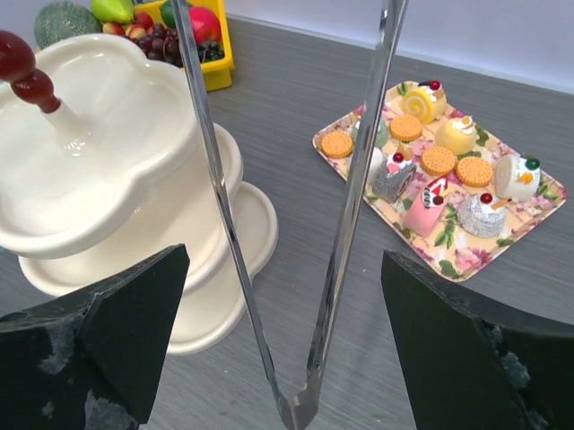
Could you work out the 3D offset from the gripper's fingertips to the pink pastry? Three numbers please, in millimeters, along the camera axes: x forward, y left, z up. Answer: (275, -164, 13)
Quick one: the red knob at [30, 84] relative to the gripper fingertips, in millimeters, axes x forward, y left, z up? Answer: (75, 163, 102)
